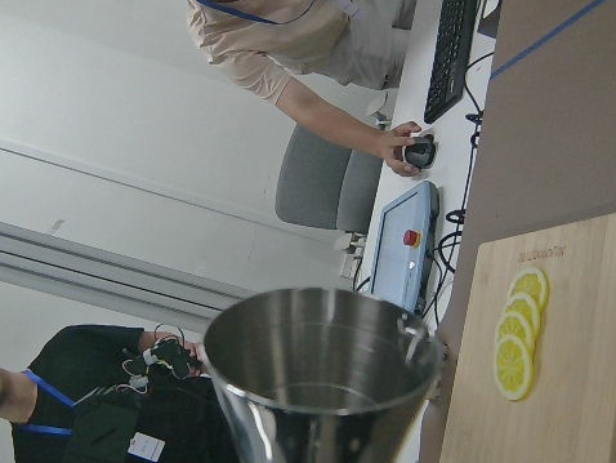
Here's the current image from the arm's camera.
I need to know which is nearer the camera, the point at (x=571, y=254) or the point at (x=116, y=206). the point at (x=571, y=254)
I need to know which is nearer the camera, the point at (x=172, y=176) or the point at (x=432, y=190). the point at (x=432, y=190)
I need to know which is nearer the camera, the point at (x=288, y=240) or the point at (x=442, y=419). the point at (x=442, y=419)
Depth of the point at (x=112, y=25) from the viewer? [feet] 8.9 feet
